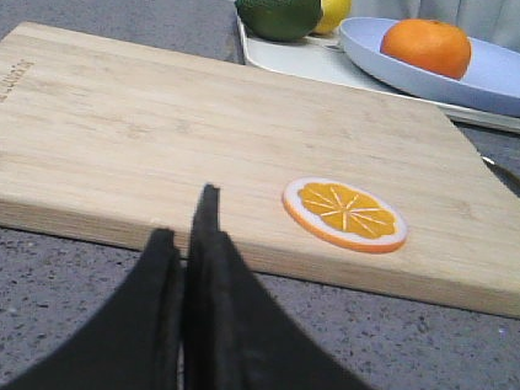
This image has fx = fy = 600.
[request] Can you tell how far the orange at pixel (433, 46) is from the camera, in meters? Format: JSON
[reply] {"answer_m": 0.519}
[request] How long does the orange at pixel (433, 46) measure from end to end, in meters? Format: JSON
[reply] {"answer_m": 0.072}
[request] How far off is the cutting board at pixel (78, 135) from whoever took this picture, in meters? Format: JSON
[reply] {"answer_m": 0.310}
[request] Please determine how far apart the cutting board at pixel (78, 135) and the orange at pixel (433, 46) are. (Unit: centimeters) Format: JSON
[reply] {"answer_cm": 34.5}
